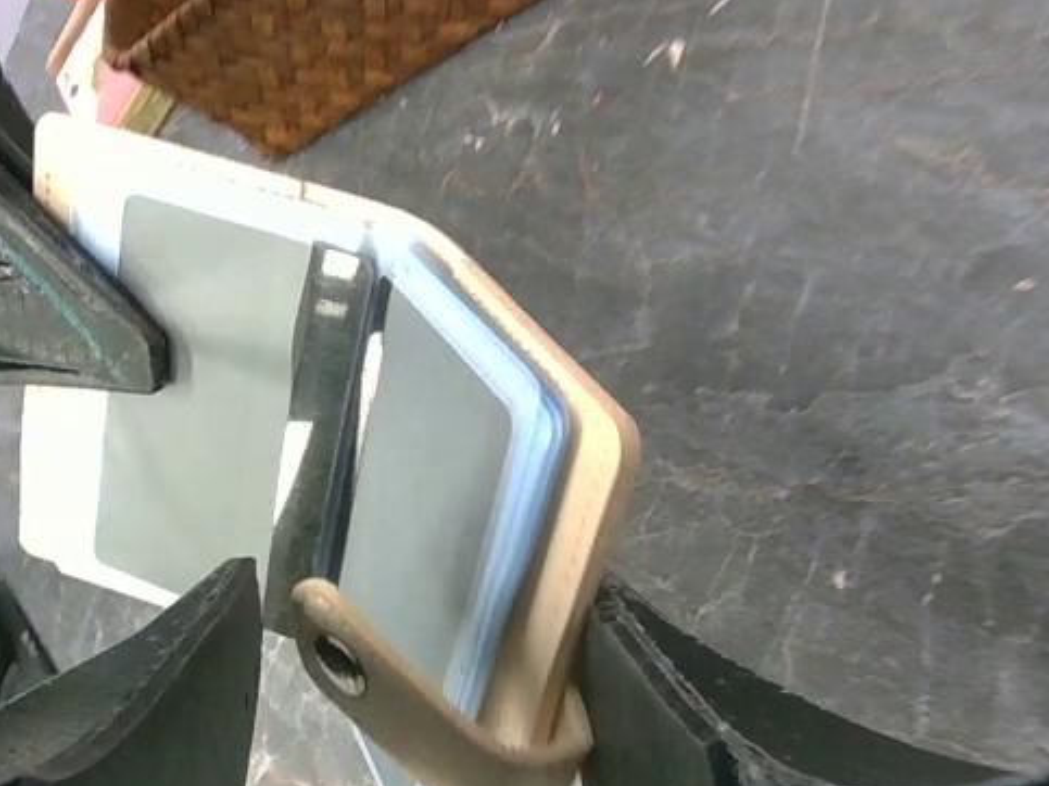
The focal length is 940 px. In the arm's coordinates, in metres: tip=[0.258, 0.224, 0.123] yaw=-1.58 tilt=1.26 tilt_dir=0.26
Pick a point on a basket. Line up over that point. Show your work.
Basket: pixel (313, 22)
Where the gripper would land: (426, 578)
Offset right in the picture: about -0.100 m
Offset up in the picture: about 0.206 m
Picture right, in the arm's axes = (cos(yaw), sin(yaw)) = (cos(-1.58), sin(-1.58)) = (-0.009, -1.000)
Picture up, in the arm's axes = (-sin(yaw), cos(yaw)) = (1.000, -0.009)
Move = offset right * picture right + offset up * picture up = -0.100 * (-0.009, -1.000) + 0.206 * (1.000, -0.009) = (0.207, 0.098) m
New position = tip + move = (0.258, 0.224) + (0.207, 0.098) = (0.465, 0.322) m
Length of the move = sqrt(0.207^2 + 0.098^2) = 0.229 m
Lined up before the move (within 0.02 m)? 0.229 >= 0.02, so no
